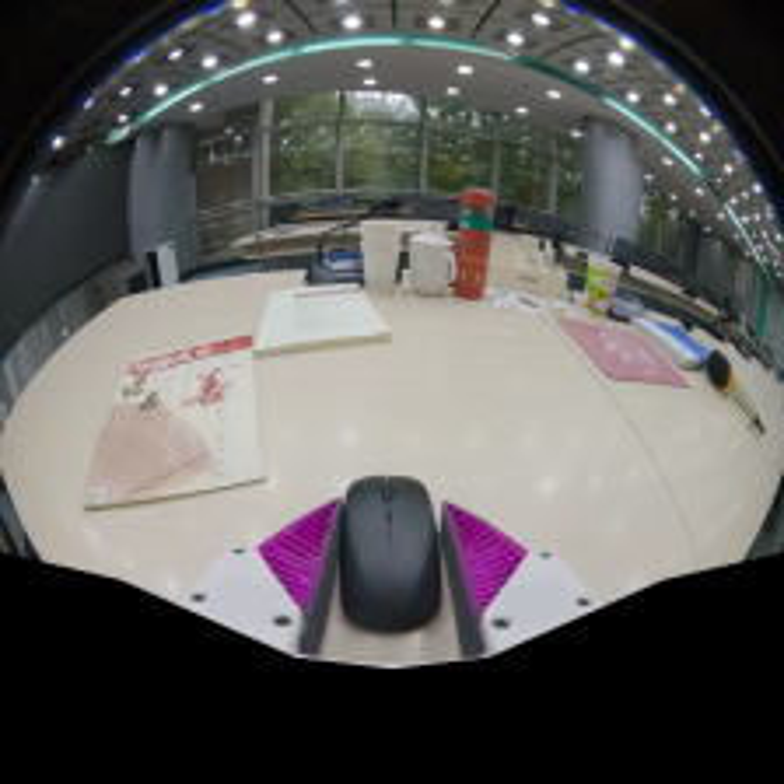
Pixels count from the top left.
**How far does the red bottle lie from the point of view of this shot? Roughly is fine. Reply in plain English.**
Its depth is about 47 centimeters.

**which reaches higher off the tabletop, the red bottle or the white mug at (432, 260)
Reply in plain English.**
The red bottle is taller.

